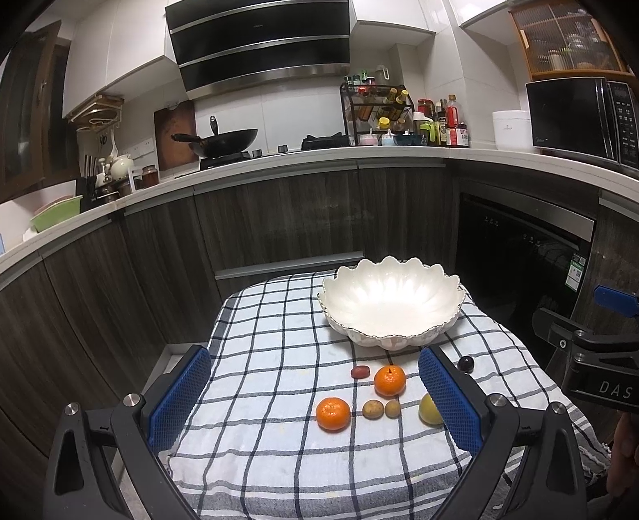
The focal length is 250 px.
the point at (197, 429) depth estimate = 27 cm
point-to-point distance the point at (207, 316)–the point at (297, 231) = 54 cm
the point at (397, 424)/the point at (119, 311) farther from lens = the point at (119, 311)
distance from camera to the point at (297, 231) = 90 cm
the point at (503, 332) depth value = 37 cm
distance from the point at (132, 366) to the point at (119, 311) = 23 cm
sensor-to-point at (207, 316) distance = 100 cm
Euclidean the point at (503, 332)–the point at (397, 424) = 28 cm
